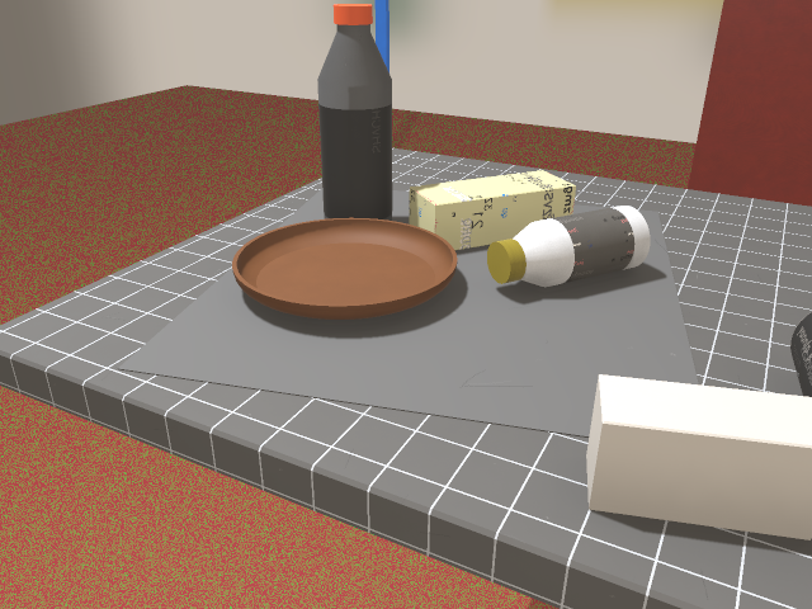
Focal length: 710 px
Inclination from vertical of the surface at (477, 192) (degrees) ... 89
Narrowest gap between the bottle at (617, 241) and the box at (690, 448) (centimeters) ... 16.7
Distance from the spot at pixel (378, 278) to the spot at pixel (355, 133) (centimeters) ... 12.4
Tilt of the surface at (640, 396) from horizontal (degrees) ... 0
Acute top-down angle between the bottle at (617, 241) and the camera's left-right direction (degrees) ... 26
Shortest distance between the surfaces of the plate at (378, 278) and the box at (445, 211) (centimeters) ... 0.5
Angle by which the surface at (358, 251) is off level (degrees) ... 0
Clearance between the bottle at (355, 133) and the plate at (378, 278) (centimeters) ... 0.5
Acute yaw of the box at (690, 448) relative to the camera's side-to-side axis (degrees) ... 11
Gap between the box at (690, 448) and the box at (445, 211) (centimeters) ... 26.1
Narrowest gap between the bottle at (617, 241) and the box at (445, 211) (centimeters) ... 5.3
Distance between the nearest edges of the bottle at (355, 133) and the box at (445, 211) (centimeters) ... 1.7
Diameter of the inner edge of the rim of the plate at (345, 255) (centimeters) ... 15.5
